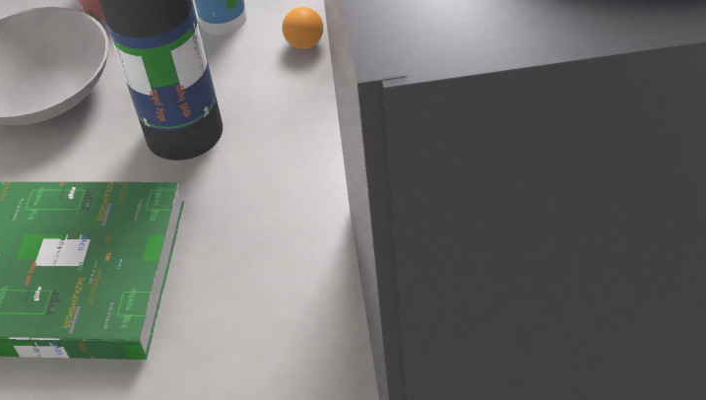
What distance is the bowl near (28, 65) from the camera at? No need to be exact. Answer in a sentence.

It's about 104 cm away.

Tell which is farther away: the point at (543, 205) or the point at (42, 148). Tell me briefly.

The point at (42, 148), by depth.

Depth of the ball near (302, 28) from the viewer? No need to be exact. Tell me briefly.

Roughly 100 cm.

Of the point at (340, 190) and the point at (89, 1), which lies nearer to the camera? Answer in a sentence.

The point at (340, 190) is closest.

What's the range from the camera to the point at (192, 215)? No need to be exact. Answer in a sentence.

That's 89 cm.

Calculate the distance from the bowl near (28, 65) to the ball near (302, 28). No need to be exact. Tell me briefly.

Roughly 30 cm in a straight line.

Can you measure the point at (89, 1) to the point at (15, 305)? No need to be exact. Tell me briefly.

Roughly 40 cm.

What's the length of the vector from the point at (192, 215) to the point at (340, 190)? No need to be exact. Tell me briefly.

Roughly 13 cm.

